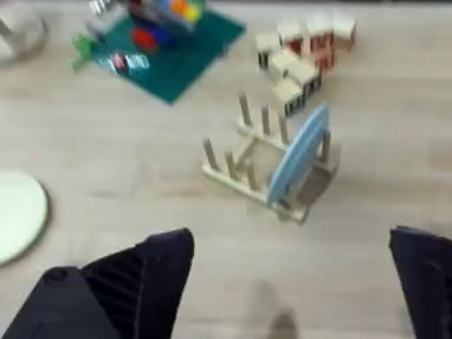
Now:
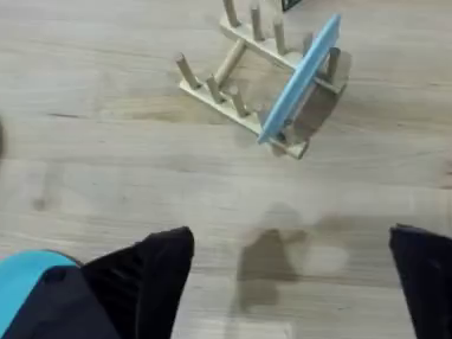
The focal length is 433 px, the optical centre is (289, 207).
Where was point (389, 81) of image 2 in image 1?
[373, 163]
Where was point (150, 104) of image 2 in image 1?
[177, 185]
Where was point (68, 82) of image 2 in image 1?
[111, 169]
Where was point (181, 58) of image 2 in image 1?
[207, 141]
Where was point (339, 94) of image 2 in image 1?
[332, 173]
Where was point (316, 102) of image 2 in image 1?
[314, 179]
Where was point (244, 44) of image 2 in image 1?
[255, 138]
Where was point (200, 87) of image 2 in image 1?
[219, 170]
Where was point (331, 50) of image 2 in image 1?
[324, 132]
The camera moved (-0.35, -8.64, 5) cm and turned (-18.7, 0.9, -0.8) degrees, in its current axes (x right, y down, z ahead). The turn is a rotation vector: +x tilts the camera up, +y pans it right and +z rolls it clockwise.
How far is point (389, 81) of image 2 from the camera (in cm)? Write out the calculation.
Same point in image 1: (373, 163)
Lens distortion: small
Corrected for the turn = (373, 163) rotated by (18.7, -0.9, 0.8) degrees = (375, 11)
Disparity in y = 11 - 81 = -70 px
Pixels from centre = 11 - 207 = -196 px
Depth = (focal length · move down - pixels from centre · move ahead) / disparity = (433 · (-8.64) - (-196) · 5) / (-70) = (-3741.12 - (-980)) / (-70) = -2761.12 / (-70) = 39.4 cm
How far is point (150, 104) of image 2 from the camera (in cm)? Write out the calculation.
Same point in image 1: (177, 185)
Lens distortion: small
Corrected for the turn = (177, 185) rotated by (18.7, -0.9, 0.8) degrees = (162, 33)
Disparity in y = 33 - 104 = -71 px
Pixels from centre = 33 - 207 = -174 px
Depth = (focal length · move down - pixels from centre · move ahead) / disparity = (433 · (-8.64) - (-174) · 5) / (-71) = (-3741.12 - (-870)) / (-71) = -2871.12 / (-71) = 40.4 cm
